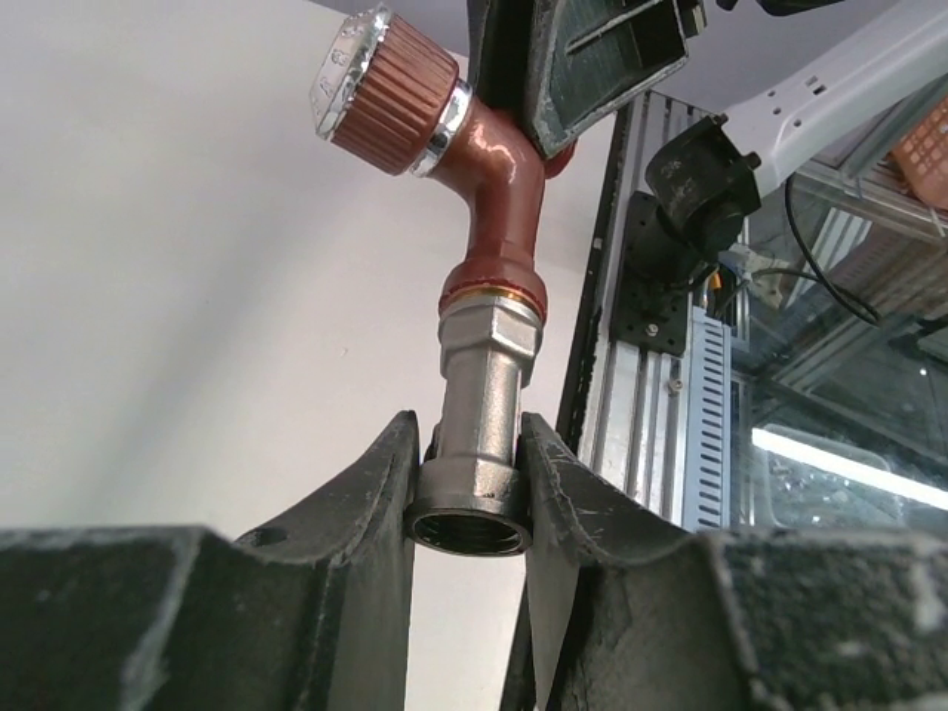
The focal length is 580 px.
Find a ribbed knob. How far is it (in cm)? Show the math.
Position in the image: (403, 92)
Edge pixels: (369, 160), (429, 41)
Size in pixels = √((429 − 369)² + (160 − 41)²) = 133 px
Physical size ≈ 3.6 cm
Depth = focal length × physical size ÷ size in pixels = 580 × 3.6 ÷ 133 = 15.7 cm
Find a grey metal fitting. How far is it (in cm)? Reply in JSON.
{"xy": [468, 510], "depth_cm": 11.0}
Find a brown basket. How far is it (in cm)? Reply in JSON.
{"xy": [920, 154], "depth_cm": 73.7}
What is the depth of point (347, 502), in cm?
8.9
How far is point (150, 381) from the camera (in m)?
0.410
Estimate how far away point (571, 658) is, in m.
0.066
